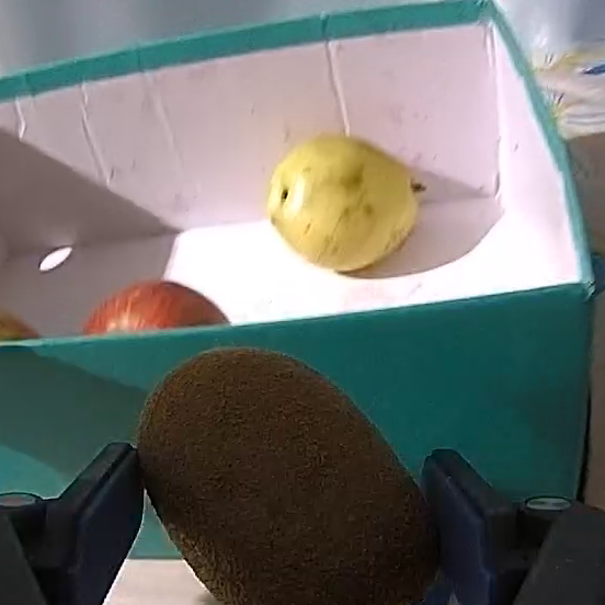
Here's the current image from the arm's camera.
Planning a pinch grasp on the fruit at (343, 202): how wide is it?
Roughly 6.6 centimeters
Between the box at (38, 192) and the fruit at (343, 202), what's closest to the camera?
The fruit
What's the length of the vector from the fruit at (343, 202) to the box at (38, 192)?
Roughly 17.8 centimeters
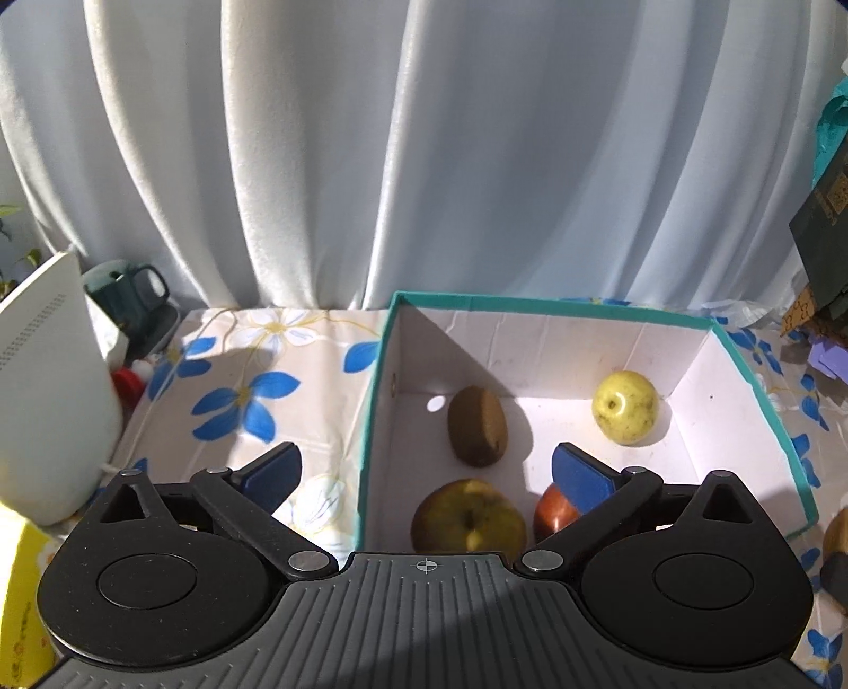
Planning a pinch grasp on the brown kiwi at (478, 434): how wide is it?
Roughly 4.5 centimeters
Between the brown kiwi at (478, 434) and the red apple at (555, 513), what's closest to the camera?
The red apple
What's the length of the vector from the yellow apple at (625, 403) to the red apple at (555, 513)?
Roughly 12.1 centimeters
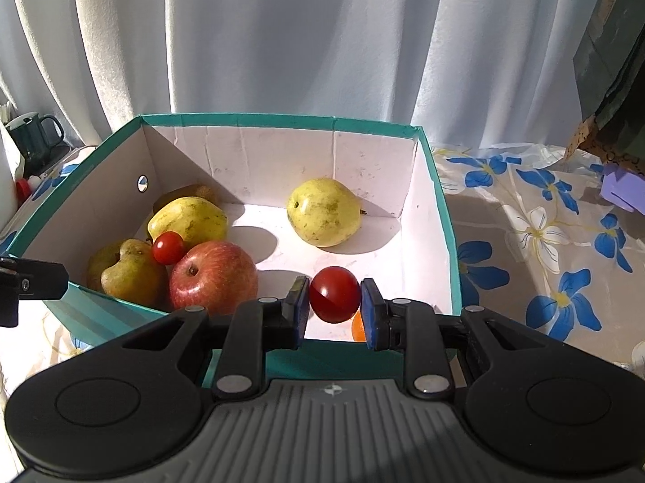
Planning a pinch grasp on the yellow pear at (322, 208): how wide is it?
Roughly 6.3 centimeters
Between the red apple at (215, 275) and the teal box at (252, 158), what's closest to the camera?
The red apple
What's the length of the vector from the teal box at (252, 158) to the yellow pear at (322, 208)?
Roughly 9.4 centimeters
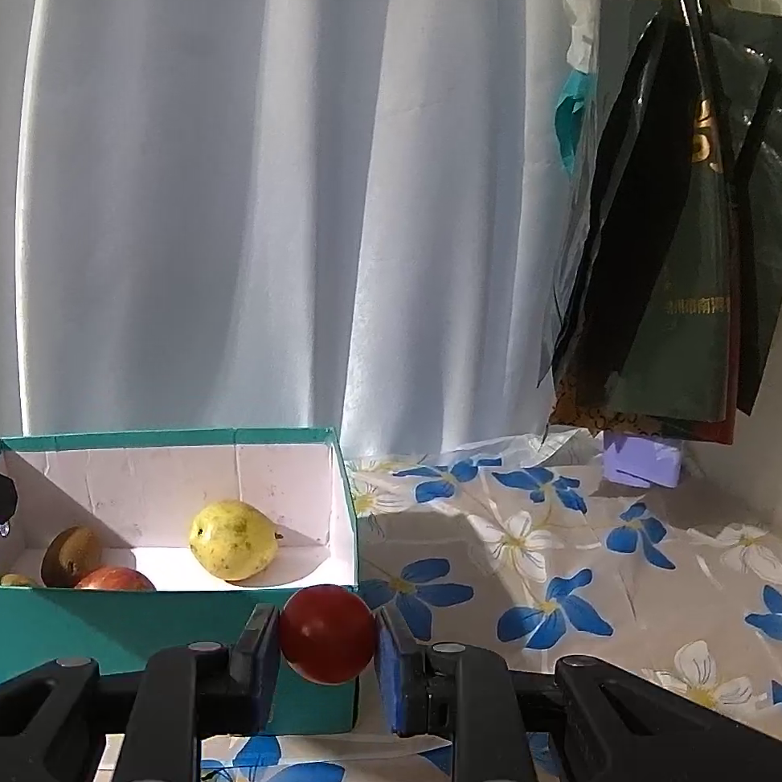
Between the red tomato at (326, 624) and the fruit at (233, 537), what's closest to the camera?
The red tomato
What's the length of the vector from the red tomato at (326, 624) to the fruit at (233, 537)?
Roughly 32.1 centimeters
